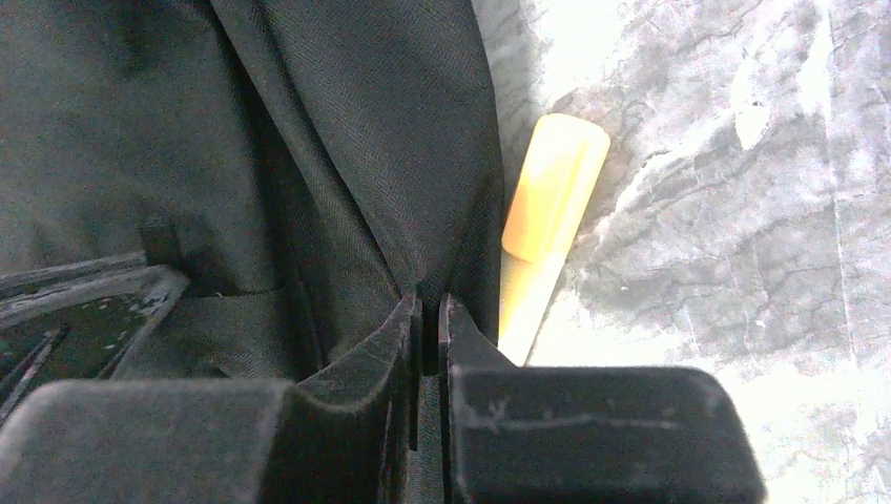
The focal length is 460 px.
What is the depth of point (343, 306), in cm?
16.9
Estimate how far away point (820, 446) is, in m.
0.127
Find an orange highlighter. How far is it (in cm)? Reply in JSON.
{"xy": [571, 142], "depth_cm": 13.7}
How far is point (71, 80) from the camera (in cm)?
17.3
